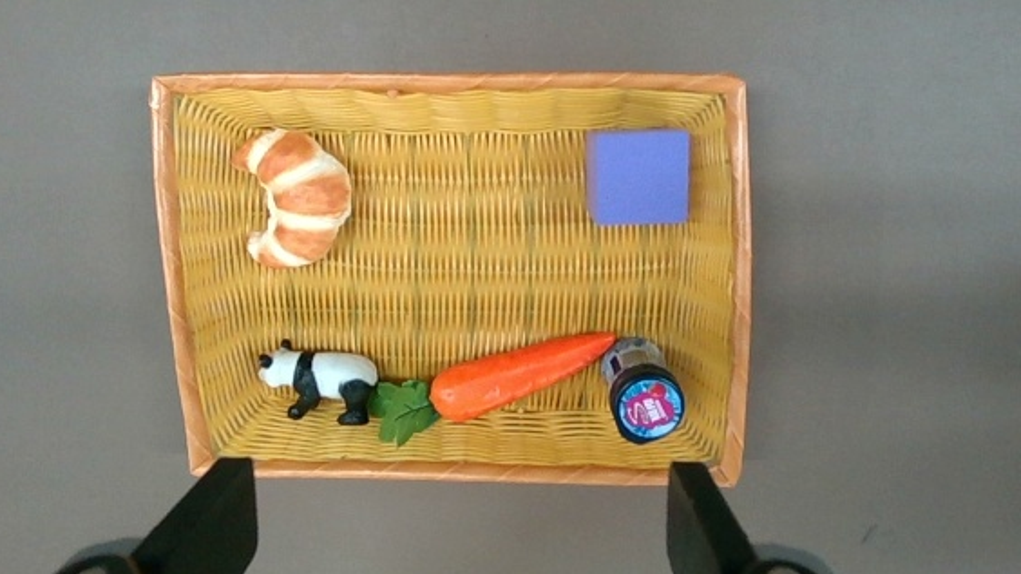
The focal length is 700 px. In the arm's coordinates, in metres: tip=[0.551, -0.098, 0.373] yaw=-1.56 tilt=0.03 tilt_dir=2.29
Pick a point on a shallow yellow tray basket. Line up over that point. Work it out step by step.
Shallow yellow tray basket: pixel (469, 252)
Going straight down, the gripper lands at: (505, 265)
Offset right in the picture ≈ -0.027 m
Offset up in the picture ≈ 0.010 m
Picture right, in the arm's axes = (cos(yaw), sin(yaw)) = (cos(-1.56), sin(-1.56)) = (0.011, -1.000)
Picture up, in the arm's axes = (-sin(yaw), cos(yaw)) = (1.000, 0.011)
Move = offset right × picture right + offset up × picture up = -0.027 × (0.011, -1.000) + 0.010 × (1.000, 0.011) = (0.010, 0.027) m
New position = tip + move = (0.551, -0.098) + (0.010, 0.027) = (0.561, -0.071) m
Distance to move = √(0.010² + 0.027²) = 0.029 m
Already lined up (within 0.02 m)? 0.029 ≥ 0.02, so no
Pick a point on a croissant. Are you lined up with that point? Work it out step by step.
Croissant: pixel (305, 180)
Going straight down, the gripper lands at: (505, 265)
Offset right in the picture ≈ -0.134 m
Offset up in the picture ≈ 0.068 m
Picture right, in the arm's axes = (cos(yaw), sin(yaw)) = (cos(-1.56), sin(-1.56)) = (0.011, -1.000)
Picture up, in the arm's axes = (-sin(yaw), cos(yaw)) = (1.000, 0.011)
Move = offset right × picture right + offset up × picture up = -0.134 × (0.011, -1.000) + 0.068 × (1.000, 0.011) = (0.067, 0.135) m
New position = tip + move = (0.551, -0.098) + (0.067, 0.135) = (0.618, 0.037) m
Distance to move = √(0.067² + 0.135²) = 0.151 m
Lined up (within 0.02 m)? 0.151 ≥ 0.02, so no
